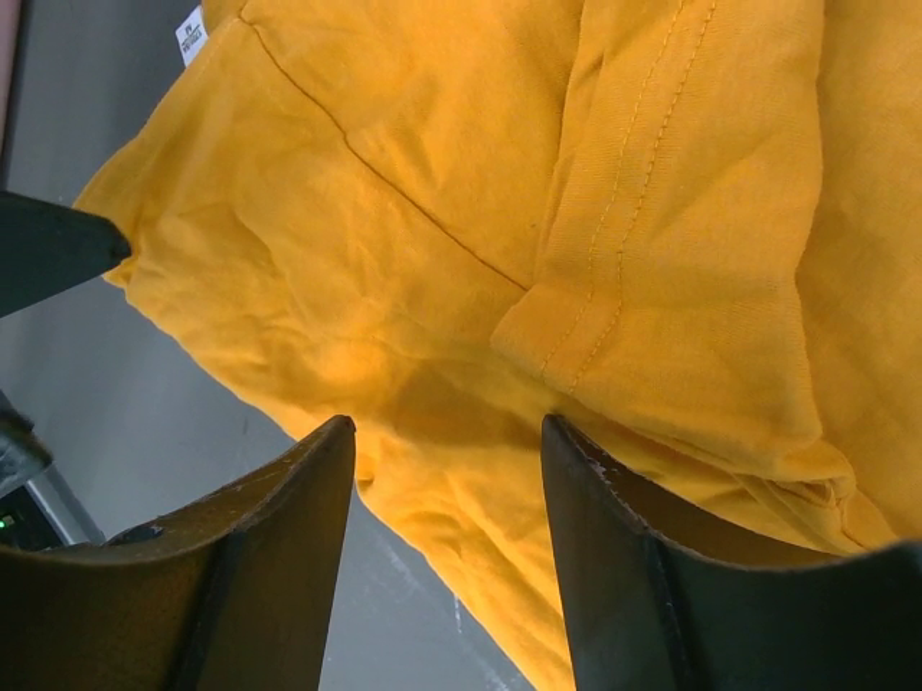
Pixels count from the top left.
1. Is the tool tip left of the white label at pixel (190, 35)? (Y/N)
N
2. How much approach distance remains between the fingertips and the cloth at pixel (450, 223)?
0.040 meters or so.
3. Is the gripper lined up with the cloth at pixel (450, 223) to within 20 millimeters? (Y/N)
N
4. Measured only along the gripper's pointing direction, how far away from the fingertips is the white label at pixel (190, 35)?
Still 0.106 meters.
